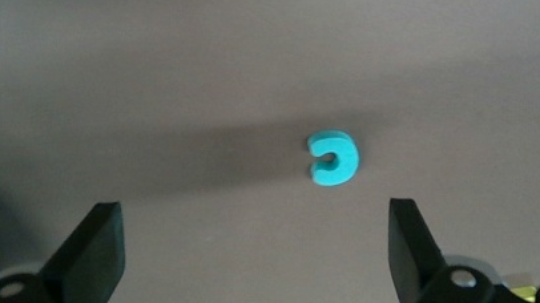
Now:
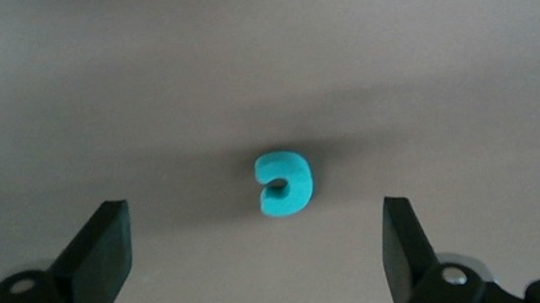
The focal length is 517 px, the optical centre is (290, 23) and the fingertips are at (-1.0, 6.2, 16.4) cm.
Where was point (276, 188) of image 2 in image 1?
[326, 161]
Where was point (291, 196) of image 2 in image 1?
[340, 167]
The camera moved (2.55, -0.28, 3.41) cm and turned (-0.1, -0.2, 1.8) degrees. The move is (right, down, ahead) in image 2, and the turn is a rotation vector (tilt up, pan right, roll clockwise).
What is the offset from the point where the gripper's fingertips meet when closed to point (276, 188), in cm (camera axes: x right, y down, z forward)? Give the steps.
Same point in image 1: (326, 161)
Lens distortion: small
Without the rotation = (326, 161) rotated by (0.1, 0.2, -1.8) degrees = (332, 159)
Disparity in x = 332 - 276 = 56 px
Pixels from centre = 332 - 290 = 42 px
Depth = (focal length × move right - pixels from centre × move ahead) / disparity = (517 × 2.55 - 42 × 3.41) / 56 = (1318.35 - 143.22) / 56 = 1175.13 / 56 = 21.0 cm
Right of the camera = (x - centre x) × depth / focal length = (276 - 290) × 21.0 / 517 = -0.6 cm
Down from the camera = (y - centre y) × depth / focal length = (188 - 23) × 21.0 / 517 = 6.7 cm
From the fingertips = (right, down, depth) - fingertips = (-0.6, 6.7, 21.0) - (-1.0, 6.2, 16.4) = (0.4, 0.5, 4.6) cm
Between the fingers? no
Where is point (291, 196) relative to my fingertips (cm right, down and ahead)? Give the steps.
Same point in image 1: (340, 167)
Lens distortion: small
Without the rotation = (340, 167) rotated by (0.1, 0.2, -1.8) degrees = (346, 164)
Disparity in x = 346 - 291 = 55 px
Pixels from centre = 346 - 290 = 56 px
Depth = (focal length × move right - pixels from centre × move ahead) / disparity = (517 × 2.55 - 56 × 3.41) / 55 = (1318.35 - 190.96) / 55 = 1127.39 / 55 = 20.5 cm
Right of the camera = (x - centre x) × depth / focal length = (291 - 290) × 20.5 / 517 = 0.0 cm
Down from the camera = (y - centre y) × depth / focal length = (196 - 23) × 20.5 / 517 = 6.9 cm
From the fingertips = (right, down, depth) - fingertips = (0.0, 6.9, 20.5) - (-1.0, 6.2, 16.4) = (1.0, 0.7, 4.1) cm
Between the fingers? no
